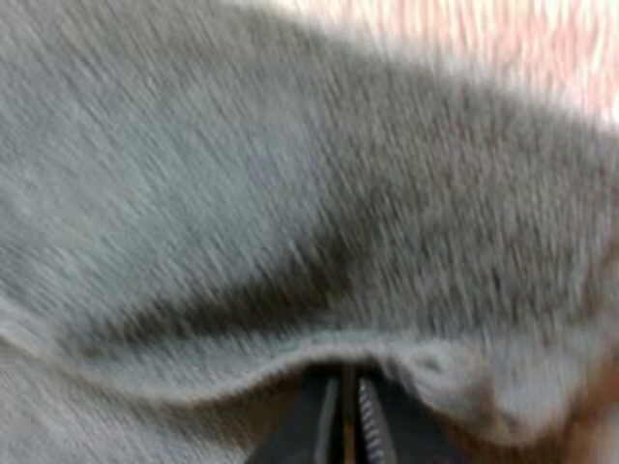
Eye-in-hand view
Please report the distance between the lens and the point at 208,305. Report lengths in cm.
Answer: 12.1 cm.
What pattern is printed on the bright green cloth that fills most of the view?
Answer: The cloth filling most of the view is grey, not bright green, and no printed pattern is visible on it.
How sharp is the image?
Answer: Blurry and soft
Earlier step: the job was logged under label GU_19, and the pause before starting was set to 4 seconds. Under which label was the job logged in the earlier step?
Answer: GU_19
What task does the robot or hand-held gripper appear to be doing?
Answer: It appears to be handling a piece of fabric, though the exact goal isn't clear.
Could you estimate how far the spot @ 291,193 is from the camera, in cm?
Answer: 11.4 cm.
